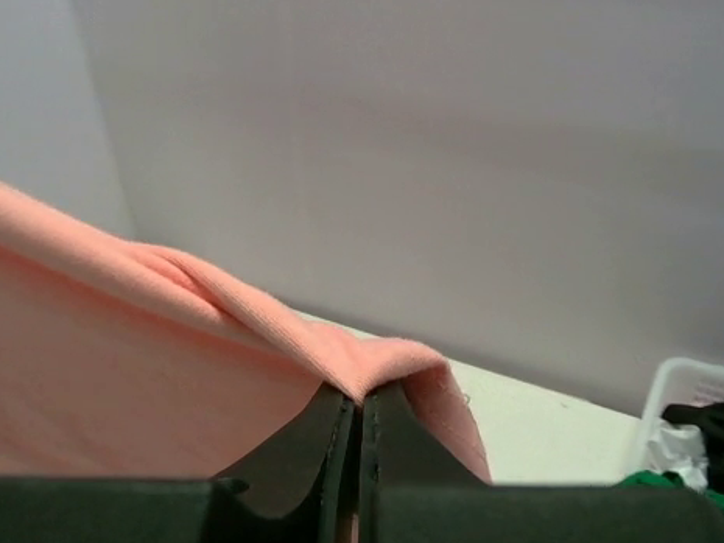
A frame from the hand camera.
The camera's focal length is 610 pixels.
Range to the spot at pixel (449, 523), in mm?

31 millimeters.

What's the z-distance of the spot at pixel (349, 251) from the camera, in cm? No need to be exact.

95 centimeters.

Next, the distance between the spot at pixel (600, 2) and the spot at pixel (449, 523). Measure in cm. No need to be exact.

70 centimeters.

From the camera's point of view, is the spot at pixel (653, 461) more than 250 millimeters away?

Yes.

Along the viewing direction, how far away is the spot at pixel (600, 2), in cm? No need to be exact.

62 centimeters.

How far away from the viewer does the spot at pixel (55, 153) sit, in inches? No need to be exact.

39 inches.

